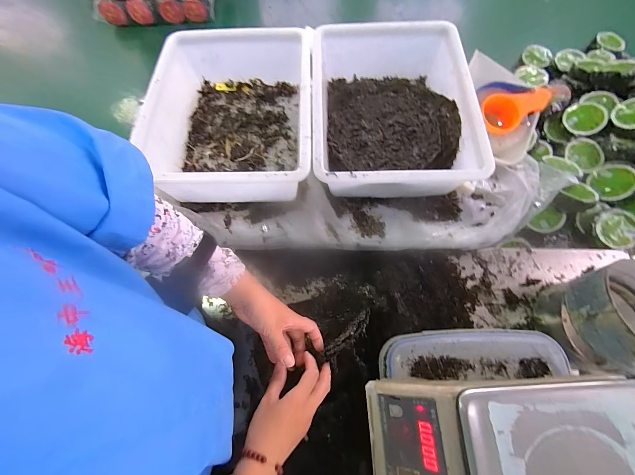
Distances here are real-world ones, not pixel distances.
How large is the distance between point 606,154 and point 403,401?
164.9cm

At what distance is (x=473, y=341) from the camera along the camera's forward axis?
0.482m

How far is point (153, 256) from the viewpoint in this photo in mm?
336

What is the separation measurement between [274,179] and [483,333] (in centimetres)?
43.4

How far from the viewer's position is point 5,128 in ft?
0.699

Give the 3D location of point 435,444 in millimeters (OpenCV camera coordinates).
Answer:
(147, 258, 356)

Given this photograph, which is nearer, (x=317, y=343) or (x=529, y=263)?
(x=317, y=343)

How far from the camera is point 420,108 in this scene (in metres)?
0.547

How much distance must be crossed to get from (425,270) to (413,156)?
0.907ft

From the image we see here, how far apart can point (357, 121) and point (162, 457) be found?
555 mm

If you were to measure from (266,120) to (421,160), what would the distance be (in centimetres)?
32.7

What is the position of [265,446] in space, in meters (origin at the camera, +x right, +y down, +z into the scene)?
(-0.059, 0.239, 0.326)

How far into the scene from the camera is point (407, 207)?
55.4cm

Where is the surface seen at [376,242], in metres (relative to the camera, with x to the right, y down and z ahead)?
(0.110, 0.010, 0.537)

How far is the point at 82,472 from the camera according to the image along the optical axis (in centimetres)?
15.7

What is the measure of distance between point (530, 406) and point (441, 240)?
0.938 ft

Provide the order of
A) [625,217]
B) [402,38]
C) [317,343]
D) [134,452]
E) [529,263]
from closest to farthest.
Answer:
[134,452], [317,343], [402,38], [529,263], [625,217]

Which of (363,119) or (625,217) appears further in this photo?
(625,217)

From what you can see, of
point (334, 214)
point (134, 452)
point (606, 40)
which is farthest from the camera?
point (606, 40)

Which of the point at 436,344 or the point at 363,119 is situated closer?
the point at 436,344

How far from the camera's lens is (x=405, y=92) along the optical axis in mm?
569

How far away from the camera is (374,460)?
394mm

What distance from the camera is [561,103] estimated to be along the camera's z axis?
4.374 feet
